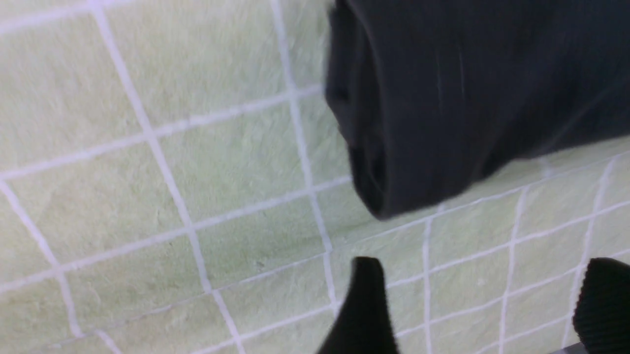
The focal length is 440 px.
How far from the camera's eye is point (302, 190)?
0.175 metres

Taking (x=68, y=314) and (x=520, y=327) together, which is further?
(x=520, y=327)

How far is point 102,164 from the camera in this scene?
0.146 m

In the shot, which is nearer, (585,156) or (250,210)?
(250,210)

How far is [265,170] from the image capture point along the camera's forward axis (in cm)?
16.5

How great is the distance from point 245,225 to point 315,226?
29mm

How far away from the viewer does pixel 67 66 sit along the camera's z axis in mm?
128

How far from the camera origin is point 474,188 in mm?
199

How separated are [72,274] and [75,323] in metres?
0.025

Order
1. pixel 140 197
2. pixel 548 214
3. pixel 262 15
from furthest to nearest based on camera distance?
pixel 548 214
pixel 140 197
pixel 262 15

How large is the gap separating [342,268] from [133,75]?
4.67 inches

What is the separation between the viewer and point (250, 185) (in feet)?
0.547

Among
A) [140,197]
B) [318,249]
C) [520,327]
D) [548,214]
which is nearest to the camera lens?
[140,197]

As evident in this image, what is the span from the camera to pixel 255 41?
140mm

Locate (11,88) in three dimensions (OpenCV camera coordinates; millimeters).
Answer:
(-87, -27, 127)

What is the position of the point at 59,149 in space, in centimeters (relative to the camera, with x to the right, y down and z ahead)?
(-8.0, -1.0, 14.0)

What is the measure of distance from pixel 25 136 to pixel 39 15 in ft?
0.122

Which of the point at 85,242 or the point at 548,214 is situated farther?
the point at 548,214

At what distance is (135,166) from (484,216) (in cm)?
15.5

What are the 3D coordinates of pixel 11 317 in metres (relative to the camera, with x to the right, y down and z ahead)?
(-0.114, 0.050, 0.166)

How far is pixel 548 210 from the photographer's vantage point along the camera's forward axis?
223mm

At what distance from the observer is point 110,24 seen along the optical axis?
4.94 inches

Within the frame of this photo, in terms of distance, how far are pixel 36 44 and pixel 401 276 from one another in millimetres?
173
